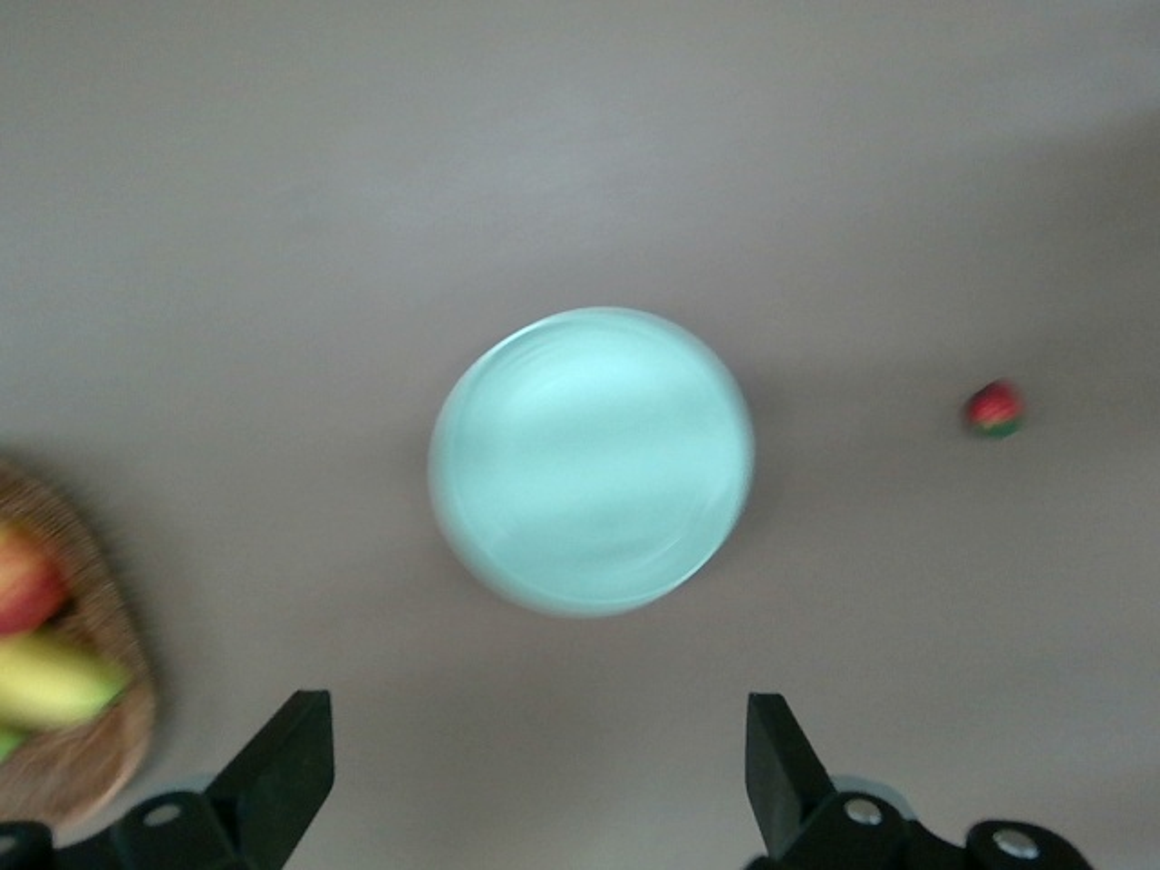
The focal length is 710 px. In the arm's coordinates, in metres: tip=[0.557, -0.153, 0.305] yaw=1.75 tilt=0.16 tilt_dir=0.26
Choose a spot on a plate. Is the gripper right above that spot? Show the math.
Plate: at (589, 463)
Spot straight below the gripper: (563, 423)
Gap right in the picture ≈ 0.017 m
Gap up in the picture ≈ -0.028 m
Picture right, in the arm's axes = (cos(yaw), sin(yaw)) = (cos(1.75), sin(1.75)) = (-0.178, 0.984)
Picture up, in the arm's axes = (-sin(yaw), cos(yaw)) = (-0.984, -0.178)
Move = gap right * picture right + gap up * picture up = 0.017 * (-0.178, 0.984) + (-0.028) * (-0.984, -0.178) = (0.025, 0.022) m
Goal = tip + move = (0.557, -0.153) + (0.025, 0.022) = (0.582, -0.131) m
Length of the move = sqrt(0.025^2 + 0.022^2) = 0.033 m
Lined up (within 0.02 m)? 0.033 >= 0.02, so no
